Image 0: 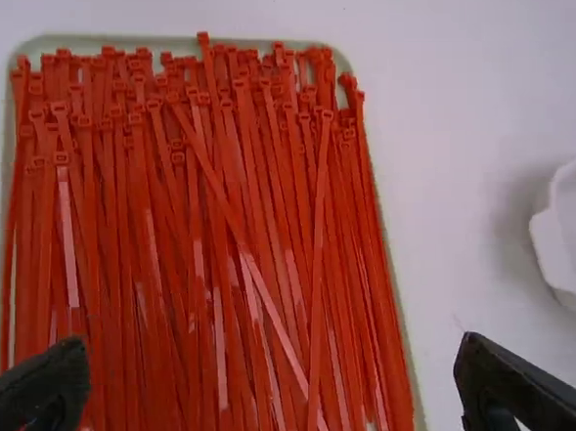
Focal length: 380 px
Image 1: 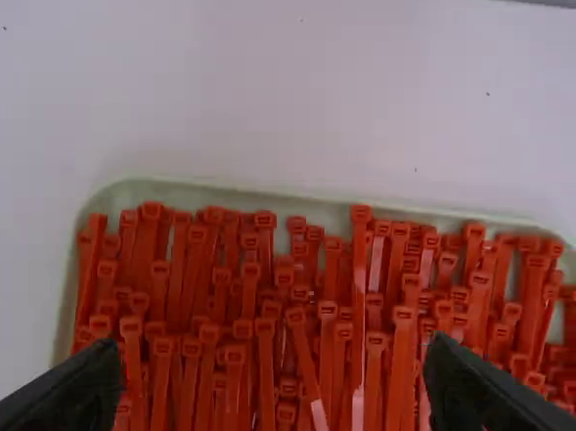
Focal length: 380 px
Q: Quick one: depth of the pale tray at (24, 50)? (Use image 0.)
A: 27.3 centimeters.
